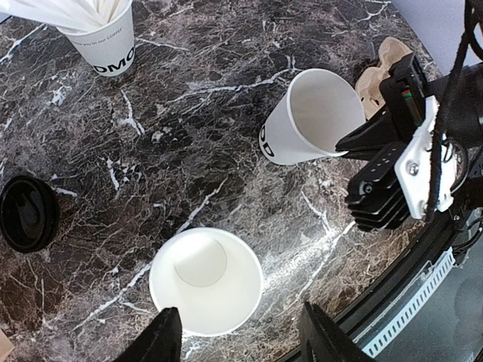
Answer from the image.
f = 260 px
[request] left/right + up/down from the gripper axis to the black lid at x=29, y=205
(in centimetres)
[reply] It's 24.9 centimetres to the left and 3.6 centimetres down.
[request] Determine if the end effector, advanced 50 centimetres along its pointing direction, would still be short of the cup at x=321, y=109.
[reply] no
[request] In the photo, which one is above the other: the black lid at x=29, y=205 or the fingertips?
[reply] In the photo, the black lid at x=29, y=205 is above the fingertips.
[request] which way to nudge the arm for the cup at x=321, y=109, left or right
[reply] Hmm, right.
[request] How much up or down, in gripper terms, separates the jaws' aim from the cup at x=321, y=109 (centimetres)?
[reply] Looks like 5.1 centimetres up.
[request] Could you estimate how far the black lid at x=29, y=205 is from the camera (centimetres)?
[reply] Close to 24.0 centimetres.
